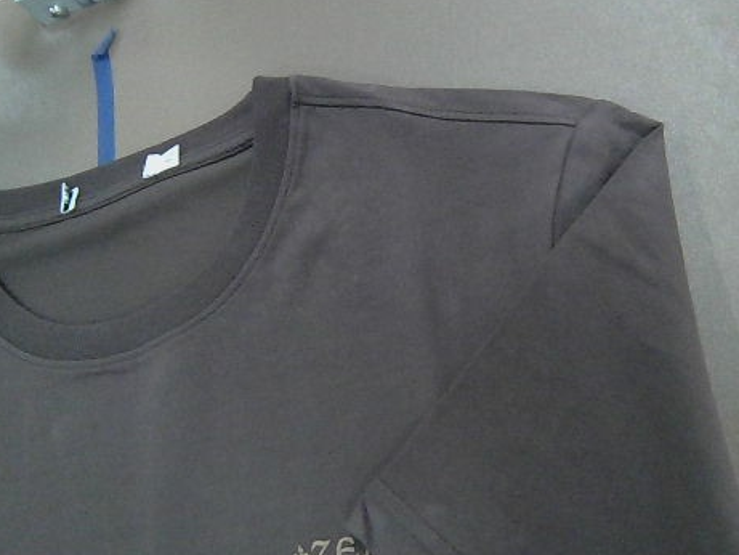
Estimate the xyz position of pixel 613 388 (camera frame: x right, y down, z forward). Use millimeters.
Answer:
(86, 39, 256)

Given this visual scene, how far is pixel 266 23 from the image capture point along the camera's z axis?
1.188 feet

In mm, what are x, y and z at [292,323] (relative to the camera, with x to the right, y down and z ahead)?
(-32, 19, 311)

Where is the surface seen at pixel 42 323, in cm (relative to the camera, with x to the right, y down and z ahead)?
(-15.4, 2.2, 35.8)

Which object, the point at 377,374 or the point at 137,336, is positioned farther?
the point at 137,336

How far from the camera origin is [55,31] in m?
0.410

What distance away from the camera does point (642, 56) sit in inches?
11.40

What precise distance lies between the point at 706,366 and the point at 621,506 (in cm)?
5.6

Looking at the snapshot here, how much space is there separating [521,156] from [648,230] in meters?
0.059

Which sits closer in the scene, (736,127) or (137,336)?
(736,127)

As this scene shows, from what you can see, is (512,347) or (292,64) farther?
(292,64)

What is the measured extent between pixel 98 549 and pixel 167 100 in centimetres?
20.9

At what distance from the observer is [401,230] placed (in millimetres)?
305

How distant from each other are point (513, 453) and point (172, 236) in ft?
0.605

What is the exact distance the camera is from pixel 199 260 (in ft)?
1.109

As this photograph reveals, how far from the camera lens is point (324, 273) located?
0.312m

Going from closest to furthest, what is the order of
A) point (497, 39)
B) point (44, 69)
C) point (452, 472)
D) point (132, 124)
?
point (452, 472), point (497, 39), point (132, 124), point (44, 69)

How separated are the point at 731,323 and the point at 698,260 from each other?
0.025 m

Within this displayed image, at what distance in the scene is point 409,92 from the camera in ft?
1.057

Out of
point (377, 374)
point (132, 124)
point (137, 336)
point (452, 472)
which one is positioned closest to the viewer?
point (452, 472)

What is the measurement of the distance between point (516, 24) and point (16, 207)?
260 millimetres

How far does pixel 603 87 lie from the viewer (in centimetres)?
29.2

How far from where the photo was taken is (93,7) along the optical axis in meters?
0.403
